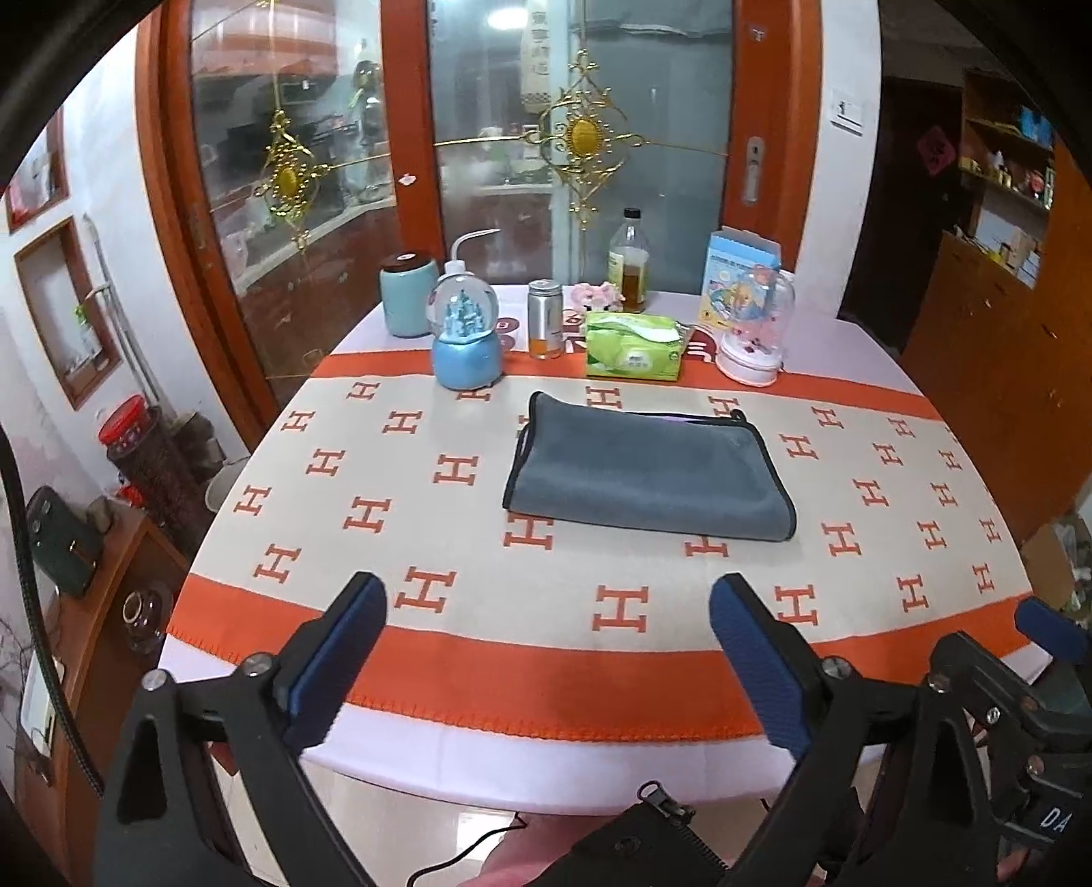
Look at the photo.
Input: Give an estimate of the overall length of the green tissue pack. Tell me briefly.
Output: About 13.5 centimeters.
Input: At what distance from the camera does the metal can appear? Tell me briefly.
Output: About 56.2 centimeters.
